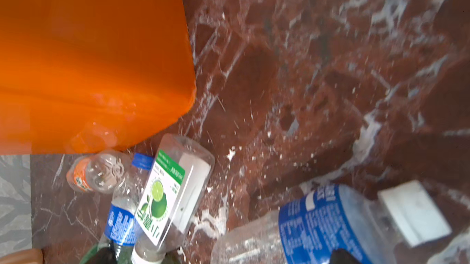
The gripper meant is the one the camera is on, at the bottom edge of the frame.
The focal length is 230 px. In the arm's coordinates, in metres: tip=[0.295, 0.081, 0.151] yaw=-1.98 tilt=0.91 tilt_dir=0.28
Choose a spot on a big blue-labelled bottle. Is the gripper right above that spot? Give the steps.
Big blue-labelled bottle: at (312, 232)
Where the gripper would land: (293, 224)
Offset right in the image ≈ 0.012 m
Offset up in the image ≈ -0.003 m
Image right, in the arm's axes = (cos(yaw), sin(yaw)) = (cos(-1.98), sin(-1.98)) = (-0.398, -0.917)
Image up, in the arm's axes = (-sin(yaw), cos(yaw)) = (0.917, -0.398)
Move = offset right · image right + offset up · image up = 0.012 · (-0.398, -0.917) + (-0.003) · (0.917, -0.398) = (-0.008, -0.010) m
Target = tip + move = (0.295, 0.081) + (-0.008, -0.010) = (0.287, 0.071) m
Distance to move = √((-0.008)² + (-0.010)²) = 0.013 m
Lined up (within 0.02 m)? 0.013 < 0.02, so yes
